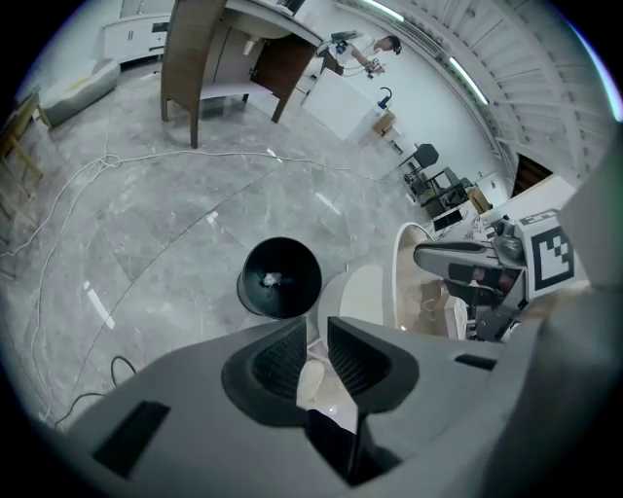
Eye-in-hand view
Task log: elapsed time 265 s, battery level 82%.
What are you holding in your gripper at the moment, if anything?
Nothing that can be clearly seen.
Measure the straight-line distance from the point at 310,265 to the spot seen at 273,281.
About 186 mm
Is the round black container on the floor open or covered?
It is open at the top.
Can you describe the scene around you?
You are in a bright indoor room with a shiny grey floor, white walls and strip lights on the ceiling. A round black bin stands on the floor just beyond your gripper, and a dark brown wooden piece of furniture is further back. A person in a cap stands near the far wall, with chairs and other items off to the right.
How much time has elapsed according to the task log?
The elapsed time is 265 s.
